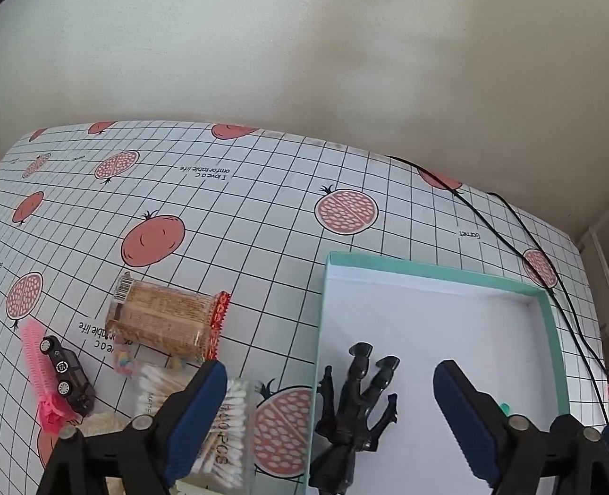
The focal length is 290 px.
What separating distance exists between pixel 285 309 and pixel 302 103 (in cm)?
31.4

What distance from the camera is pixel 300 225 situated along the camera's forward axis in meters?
0.289

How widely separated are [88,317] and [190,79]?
0.409 metres

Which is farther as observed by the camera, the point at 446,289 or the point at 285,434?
the point at 446,289

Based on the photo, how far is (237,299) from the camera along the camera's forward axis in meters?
0.234

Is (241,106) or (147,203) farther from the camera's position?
(241,106)

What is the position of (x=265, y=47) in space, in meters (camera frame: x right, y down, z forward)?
(-0.063, -0.292, 0.347)

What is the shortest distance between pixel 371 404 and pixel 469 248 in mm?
220

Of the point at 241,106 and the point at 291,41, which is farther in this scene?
the point at 241,106

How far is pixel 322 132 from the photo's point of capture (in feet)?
1.385

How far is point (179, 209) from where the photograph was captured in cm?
29.3

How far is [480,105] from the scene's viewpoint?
0.974 ft

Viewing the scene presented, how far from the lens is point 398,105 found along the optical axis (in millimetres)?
349

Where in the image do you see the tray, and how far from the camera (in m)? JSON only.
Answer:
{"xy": [547, 320], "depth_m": 0.216}

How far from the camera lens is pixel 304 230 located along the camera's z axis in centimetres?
28.4

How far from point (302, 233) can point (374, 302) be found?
97 mm

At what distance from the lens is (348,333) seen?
219mm

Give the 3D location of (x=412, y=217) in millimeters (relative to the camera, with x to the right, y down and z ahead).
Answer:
(120, -35, 309)
